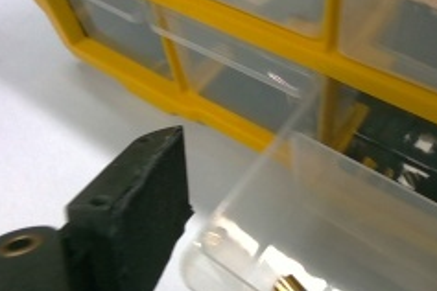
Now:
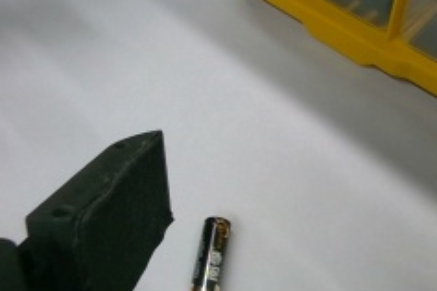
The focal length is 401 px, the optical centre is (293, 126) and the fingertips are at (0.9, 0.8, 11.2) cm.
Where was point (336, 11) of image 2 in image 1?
[142, 70]
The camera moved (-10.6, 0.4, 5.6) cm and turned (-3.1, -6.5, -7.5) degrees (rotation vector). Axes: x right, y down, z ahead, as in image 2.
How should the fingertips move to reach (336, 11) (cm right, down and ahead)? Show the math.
Same point in image 1: (142, 70)
Lens distortion: small
With the camera's turn undone = (142, 70) rotated by (3.1, 6.5, 7.5) degrees = (200, 34)
Parallax in x = 200 - 336 = -136 px
Pixels from centre = 200 - 293 = -93 px
Depth = (focal length × move right - pixels from centre × move ahead) / parallax = (401 × (-10.6) - (-93) × 5.6) / (-136) = (-4250.6 - (-520.8)) / (-136) = -3729.8 / (-136) = 27.4 cm
Right of the camera = (x - centre x) × depth / focal length = (336 - 293) × 27.4 / 401 = 2.9 cm
Down from the camera = (y - centre y) × depth / focal length = (11 - 126) × 27.4 / 401 = -7.9 cm
From the fingertips = (right, down, depth) - fingertips = (2.9, -7.9, 27.4) - (0.9, 0.8, 11.2) = (2.0, -8.7, 16.2) cm
Is that point where the fingertips would close? no
